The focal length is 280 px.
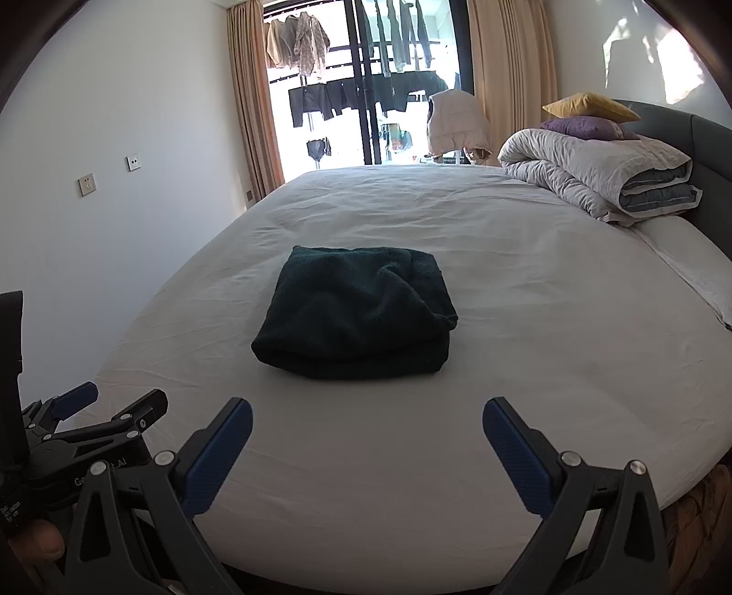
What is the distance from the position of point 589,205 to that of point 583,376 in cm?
88.7

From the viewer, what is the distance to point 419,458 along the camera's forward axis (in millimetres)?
233

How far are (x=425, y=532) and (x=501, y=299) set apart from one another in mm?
342

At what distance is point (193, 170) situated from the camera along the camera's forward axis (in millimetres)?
1425

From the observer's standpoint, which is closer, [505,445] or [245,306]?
[505,445]

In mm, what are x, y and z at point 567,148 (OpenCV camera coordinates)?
(804, -681, 756)

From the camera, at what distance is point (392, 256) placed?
0.487m

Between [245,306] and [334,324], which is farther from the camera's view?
[245,306]

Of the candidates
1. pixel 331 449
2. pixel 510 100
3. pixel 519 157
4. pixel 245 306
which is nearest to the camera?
pixel 331 449

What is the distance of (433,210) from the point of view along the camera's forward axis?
28.84 inches

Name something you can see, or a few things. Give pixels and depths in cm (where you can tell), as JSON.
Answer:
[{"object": "folded dark green fleece garment", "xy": [354, 311], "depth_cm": 37.8}, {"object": "curtains", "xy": [254, 101], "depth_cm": 173.2}, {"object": "folded duvet", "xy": [594, 176]}, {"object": "white-sheeted bed", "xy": [526, 366], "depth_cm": 29.6}]

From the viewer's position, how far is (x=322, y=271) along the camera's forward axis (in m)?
0.441

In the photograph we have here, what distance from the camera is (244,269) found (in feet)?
1.777

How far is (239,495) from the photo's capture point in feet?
0.685

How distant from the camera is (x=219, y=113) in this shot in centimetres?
156.2

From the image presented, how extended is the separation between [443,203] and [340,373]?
669 mm

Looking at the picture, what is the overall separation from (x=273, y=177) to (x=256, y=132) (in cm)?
46.5

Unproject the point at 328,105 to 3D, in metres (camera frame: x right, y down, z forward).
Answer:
(-0.500, -2.726, 2.841)
